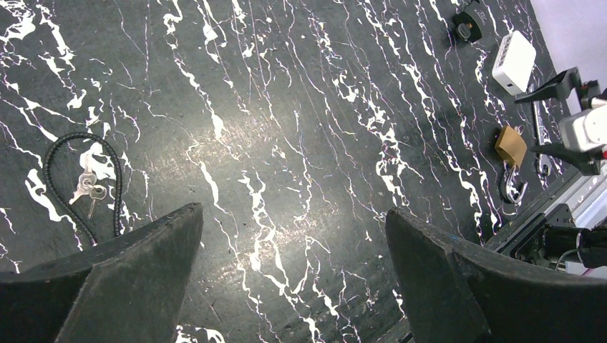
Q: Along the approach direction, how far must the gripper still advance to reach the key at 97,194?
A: The key at 97,194: 9.4 cm.
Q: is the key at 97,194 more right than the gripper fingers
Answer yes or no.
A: No.
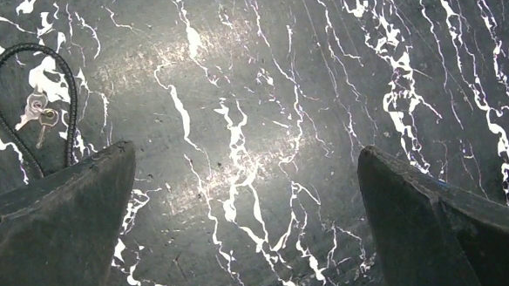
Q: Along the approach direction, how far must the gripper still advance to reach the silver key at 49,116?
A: The silver key at 49,116: 10.5 cm.
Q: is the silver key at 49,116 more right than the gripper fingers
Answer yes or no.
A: No.
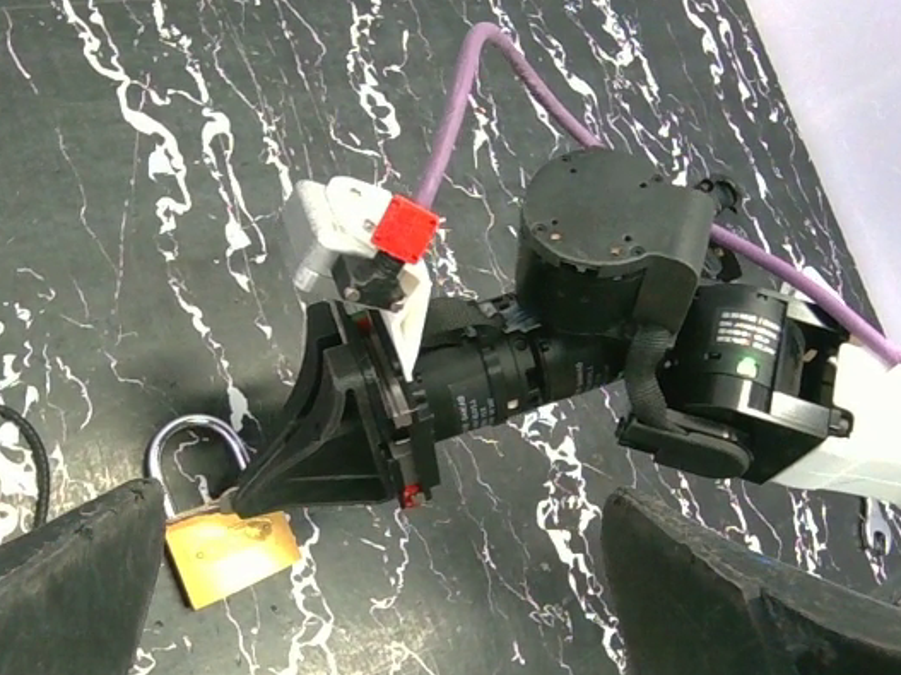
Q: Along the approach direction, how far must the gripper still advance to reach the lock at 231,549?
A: The lock at 231,549: 11.6 cm.
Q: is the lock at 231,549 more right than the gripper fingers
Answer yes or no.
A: No.
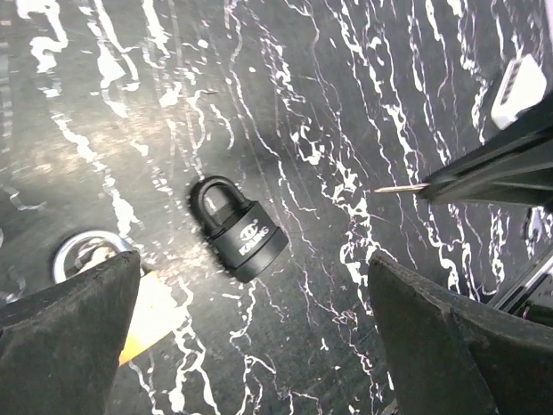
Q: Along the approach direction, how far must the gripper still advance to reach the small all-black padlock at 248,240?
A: The small all-black padlock at 248,240: 10.7 cm.
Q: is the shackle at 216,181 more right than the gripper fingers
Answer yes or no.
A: No.
